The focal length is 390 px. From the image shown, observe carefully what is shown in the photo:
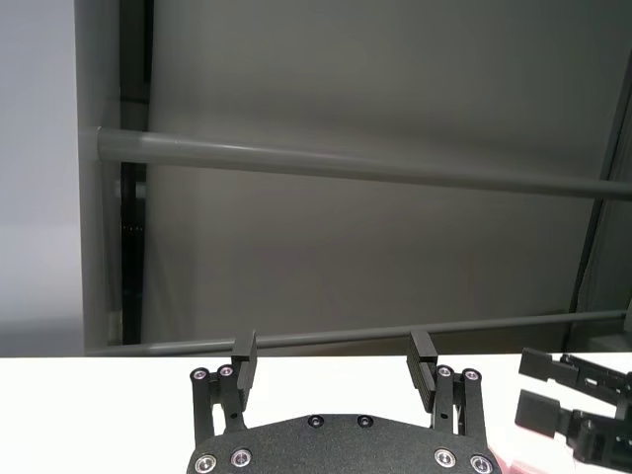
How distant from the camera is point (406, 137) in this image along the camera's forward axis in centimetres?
92.3

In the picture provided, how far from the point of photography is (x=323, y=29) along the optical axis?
805mm

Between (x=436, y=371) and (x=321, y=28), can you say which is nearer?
(x=436, y=371)

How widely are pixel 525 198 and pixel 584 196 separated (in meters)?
0.163

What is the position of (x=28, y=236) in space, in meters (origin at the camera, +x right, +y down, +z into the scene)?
(-0.311, 0.000, 0.419)

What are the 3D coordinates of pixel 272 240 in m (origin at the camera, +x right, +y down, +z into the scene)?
(-0.092, 0.009, 0.877)

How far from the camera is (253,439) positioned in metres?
0.103

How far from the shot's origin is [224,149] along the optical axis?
1.989ft

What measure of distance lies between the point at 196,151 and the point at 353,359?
381 millimetres

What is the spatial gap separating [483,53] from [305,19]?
0.450 meters

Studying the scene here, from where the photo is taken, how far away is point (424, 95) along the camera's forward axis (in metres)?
0.909

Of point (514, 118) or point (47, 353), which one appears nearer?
point (47, 353)

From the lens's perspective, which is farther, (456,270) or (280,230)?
(456,270)

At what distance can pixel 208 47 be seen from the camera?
755 millimetres

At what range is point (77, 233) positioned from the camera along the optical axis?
17.01 inches

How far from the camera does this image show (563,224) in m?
1.129

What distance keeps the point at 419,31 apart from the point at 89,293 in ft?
2.759

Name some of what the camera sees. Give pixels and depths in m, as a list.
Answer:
- grey horizontal rail (346, 168): 0.688 m
